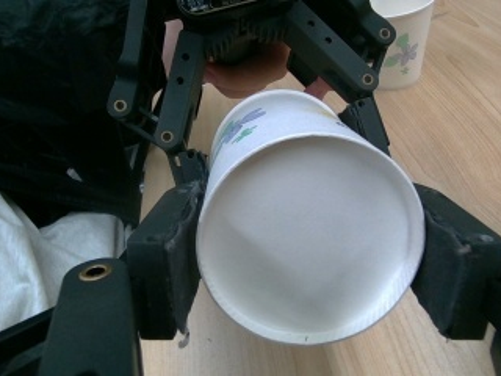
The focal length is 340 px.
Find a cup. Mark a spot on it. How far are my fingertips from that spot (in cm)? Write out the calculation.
Where the fingertips would meet: at (298, 207), depth ≈ 11.2 cm
Cup: at (309, 242), depth ≈ 7.9 cm
Ahead = object depth - fingertip depth = 7.9 - 11.2 = -3.3 cm
Right of the fingertips ≈ 0.0 cm
Down from the fingertips ≈ 0.6 cm
Straight-line distance = sqrt(ahead^2 + right^2 + down^2) = sqrt((-3.3)^2 + 0.0^2 + 0.6^2) = 3.4 cm
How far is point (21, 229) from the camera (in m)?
0.258
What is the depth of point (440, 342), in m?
0.194
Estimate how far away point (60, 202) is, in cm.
33.2
